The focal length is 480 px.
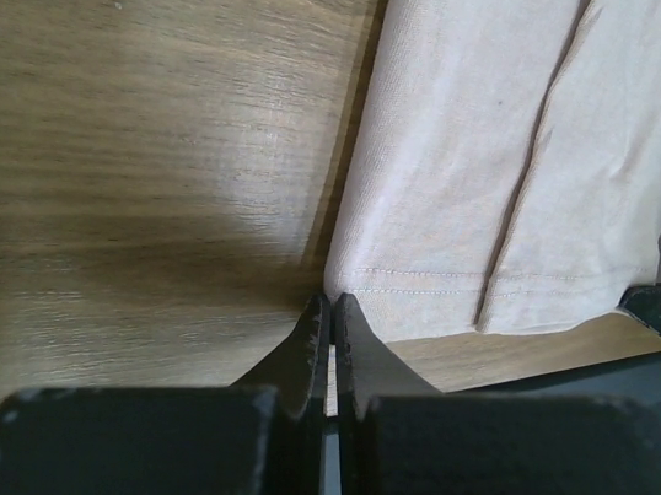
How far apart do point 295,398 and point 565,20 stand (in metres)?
0.153

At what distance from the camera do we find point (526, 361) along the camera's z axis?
233 mm

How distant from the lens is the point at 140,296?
0.124 metres

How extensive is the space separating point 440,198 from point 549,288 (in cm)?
7.9

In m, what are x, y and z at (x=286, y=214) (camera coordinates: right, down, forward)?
(-0.012, -0.009, 0.136)

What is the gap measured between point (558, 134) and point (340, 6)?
0.098 m

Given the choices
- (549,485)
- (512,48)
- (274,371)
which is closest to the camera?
(549,485)

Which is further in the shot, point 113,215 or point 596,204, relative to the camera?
point 596,204

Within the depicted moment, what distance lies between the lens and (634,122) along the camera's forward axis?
19.4cm

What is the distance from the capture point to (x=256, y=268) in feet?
0.453

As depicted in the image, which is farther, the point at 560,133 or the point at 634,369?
the point at 634,369

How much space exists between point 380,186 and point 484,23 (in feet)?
0.186

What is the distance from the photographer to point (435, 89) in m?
0.139

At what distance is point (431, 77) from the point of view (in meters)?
0.137

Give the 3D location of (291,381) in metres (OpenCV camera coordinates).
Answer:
(-0.006, 0.022, 0.081)

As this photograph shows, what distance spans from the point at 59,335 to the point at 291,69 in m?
0.087

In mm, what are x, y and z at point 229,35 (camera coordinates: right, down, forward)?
(-23, -49, 110)

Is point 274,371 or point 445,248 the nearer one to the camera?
point 274,371

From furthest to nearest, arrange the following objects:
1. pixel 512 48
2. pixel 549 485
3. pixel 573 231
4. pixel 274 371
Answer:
pixel 573 231 → pixel 512 48 → pixel 274 371 → pixel 549 485

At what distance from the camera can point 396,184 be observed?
144 mm

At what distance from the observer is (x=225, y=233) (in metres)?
0.129

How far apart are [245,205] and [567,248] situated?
5.59 inches

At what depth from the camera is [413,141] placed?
14.2 centimetres
